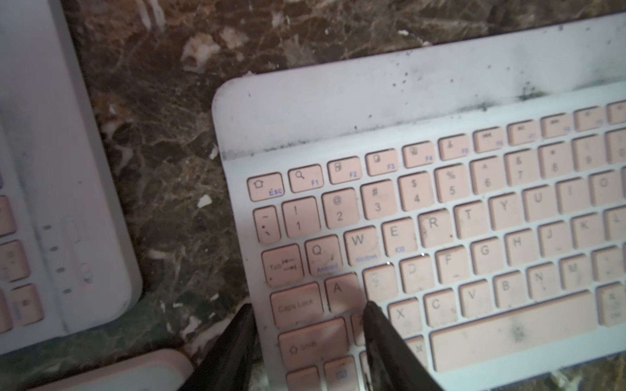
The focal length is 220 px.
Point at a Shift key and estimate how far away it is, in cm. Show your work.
Position in the image: (318, 342)
Edges: (281, 353), (347, 334)
Size in pixels = √((347 − 281)² + (353 − 334)²) = 69 px
Physical size ≈ 2.8 cm
Distance from the camera = focal length × physical size ÷ size in pixels = 220 × 2.8 ÷ 69 = 8.9 cm
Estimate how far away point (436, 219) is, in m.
0.09
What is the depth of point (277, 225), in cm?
8.8
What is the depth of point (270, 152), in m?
0.09
